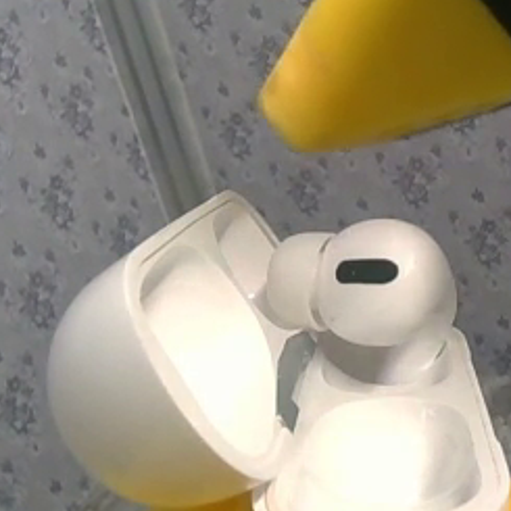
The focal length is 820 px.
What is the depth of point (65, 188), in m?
0.72
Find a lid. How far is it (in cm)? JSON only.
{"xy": [165, 349], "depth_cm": 7.0}
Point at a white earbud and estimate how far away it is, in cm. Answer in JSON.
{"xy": [374, 286], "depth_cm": 8.1}
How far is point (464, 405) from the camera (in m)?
0.07
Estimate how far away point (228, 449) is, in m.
0.07
